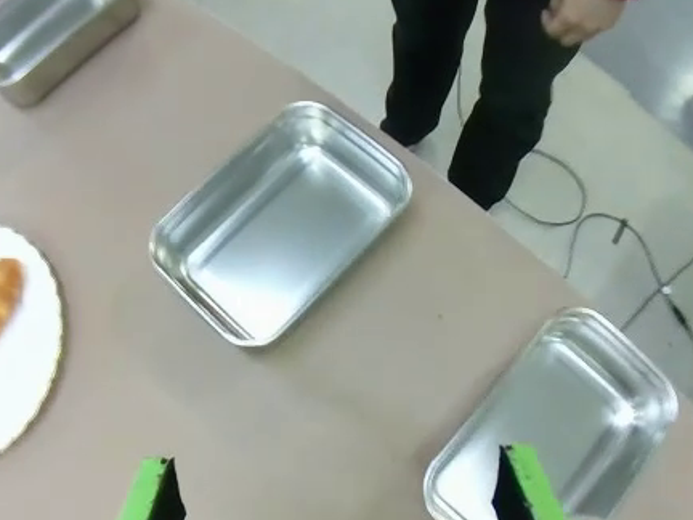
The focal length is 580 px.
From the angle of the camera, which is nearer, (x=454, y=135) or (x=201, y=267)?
(x=201, y=267)

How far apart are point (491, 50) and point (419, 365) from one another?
648 mm

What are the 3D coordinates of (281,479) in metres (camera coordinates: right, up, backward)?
(-0.048, -0.163, -0.410)

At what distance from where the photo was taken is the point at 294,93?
0.524 meters

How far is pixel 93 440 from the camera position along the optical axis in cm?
41.7

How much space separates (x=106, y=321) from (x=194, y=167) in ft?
0.510

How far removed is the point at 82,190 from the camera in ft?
1.617

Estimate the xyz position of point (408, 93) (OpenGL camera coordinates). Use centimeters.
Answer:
(13.9, 36.8, -124.7)

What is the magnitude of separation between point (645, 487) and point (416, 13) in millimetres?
835

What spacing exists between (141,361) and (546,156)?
4.401 feet

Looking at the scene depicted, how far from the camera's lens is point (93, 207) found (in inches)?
19.16

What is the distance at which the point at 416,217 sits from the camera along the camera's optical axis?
483 mm

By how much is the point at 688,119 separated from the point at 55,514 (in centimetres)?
188.8

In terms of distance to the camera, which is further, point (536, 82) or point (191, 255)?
point (536, 82)

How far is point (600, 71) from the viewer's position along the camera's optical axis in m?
1.628

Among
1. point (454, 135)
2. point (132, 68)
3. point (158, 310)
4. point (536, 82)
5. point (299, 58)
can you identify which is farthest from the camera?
point (299, 58)

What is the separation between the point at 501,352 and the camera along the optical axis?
1.459 ft

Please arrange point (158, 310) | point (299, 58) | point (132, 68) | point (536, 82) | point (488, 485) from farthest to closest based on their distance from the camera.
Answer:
point (299, 58)
point (536, 82)
point (132, 68)
point (158, 310)
point (488, 485)

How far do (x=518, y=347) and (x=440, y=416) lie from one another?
0.085 metres

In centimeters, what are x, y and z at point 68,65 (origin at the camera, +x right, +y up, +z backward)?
(-27.8, 20.3, -52.0)

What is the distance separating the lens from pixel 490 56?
91.1cm

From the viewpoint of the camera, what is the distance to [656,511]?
1.310 feet

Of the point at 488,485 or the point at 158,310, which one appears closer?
the point at 488,485
